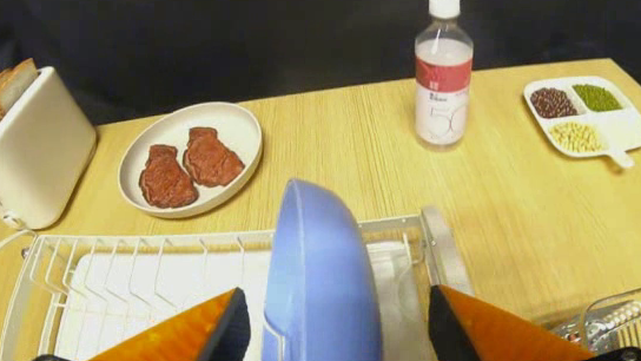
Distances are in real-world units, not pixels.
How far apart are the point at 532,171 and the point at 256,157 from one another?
0.304m

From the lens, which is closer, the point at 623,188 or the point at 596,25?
the point at 623,188

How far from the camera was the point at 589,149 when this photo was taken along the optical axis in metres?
0.352

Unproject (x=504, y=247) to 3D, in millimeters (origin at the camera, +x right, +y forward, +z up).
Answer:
(165, 317, -73)

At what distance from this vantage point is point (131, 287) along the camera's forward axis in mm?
339

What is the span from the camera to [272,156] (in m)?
0.463

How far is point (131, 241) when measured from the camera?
1.009ft

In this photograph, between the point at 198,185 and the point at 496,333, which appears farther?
the point at 198,185

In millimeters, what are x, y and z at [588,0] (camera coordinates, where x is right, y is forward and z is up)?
(439, 449, 322)

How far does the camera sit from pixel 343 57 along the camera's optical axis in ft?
1.867

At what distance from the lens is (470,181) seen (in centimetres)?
38.1

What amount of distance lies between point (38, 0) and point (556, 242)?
852mm

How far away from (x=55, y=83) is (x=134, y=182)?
0.208 metres

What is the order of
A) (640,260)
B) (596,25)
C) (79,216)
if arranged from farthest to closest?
(596,25), (79,216), (640,260)

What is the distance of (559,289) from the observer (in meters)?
0.272

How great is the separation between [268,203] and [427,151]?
0.619 ft

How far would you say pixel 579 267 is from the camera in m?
0.281

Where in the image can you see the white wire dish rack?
(100, 279)
